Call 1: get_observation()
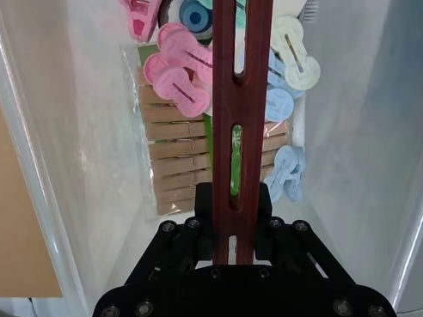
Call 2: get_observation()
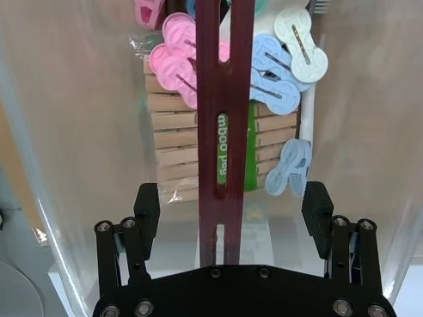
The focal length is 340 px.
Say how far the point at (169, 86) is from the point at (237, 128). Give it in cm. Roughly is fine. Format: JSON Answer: {"value_cm": 12}
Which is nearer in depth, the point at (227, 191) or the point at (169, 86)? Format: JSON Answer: {"value": "point at (227, 191)"}
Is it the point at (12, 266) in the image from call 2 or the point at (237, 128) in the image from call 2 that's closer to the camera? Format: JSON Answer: {"value": "point at (237, 128) in the image from call 2"}
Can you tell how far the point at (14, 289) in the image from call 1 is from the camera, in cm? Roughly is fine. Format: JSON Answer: {"value_cm": 49}
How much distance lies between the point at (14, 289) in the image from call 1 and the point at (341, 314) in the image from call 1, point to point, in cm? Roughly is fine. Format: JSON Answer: {"value_cm": 53}
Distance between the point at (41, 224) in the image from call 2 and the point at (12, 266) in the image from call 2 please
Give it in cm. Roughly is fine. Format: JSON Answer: {"value_cm": 98}
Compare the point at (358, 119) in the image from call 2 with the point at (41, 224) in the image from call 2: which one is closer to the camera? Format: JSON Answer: {"value": "point at (358, 119) in the image from call 2"}
